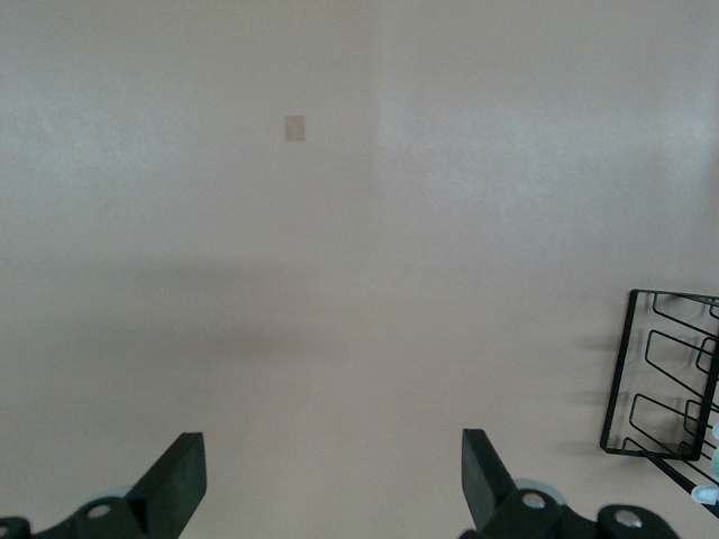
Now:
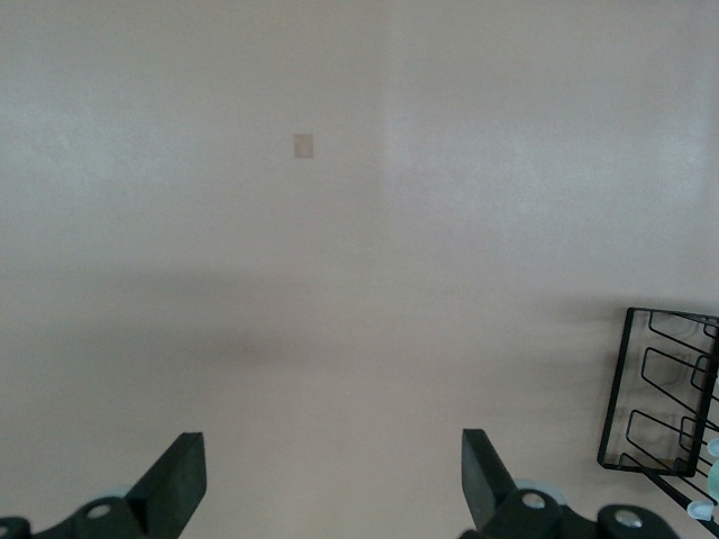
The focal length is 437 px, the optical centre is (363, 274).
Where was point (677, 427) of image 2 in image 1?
[682, 410]
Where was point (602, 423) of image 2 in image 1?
[605, 408]
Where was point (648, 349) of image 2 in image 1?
[652, 332]
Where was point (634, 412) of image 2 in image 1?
[637, 396]
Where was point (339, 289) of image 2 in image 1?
[335, 275]
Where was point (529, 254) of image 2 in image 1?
[529, 236]
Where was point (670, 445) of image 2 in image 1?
[674, 428]
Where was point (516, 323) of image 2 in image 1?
[516, 308]
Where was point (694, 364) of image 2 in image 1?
[700, 346]
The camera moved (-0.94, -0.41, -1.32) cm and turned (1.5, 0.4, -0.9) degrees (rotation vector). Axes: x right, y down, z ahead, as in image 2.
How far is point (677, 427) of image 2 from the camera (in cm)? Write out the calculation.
Same point in image 1: (682, 410)
Lens distortion: small
With the camera's turn undone = (682, 410) rotated by (-1.5, -0.4, 0.9) degrees = (678, 427)
Shift in x = 678 - 677 = 1 px, too small to triangulate
Depth by eye: about 60.1 cm
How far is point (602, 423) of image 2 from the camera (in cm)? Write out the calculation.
Same point in image 1: (605, 408)
Lens distortion: small
With the camera's turn undone = (605, 408) rotated by (-1.5, -0.4, 0.9) degrees = (601, 424)
Shift in x = 601 - 602 = -1 px, too small to triangulate
Depth by eye: about 59.9 cm
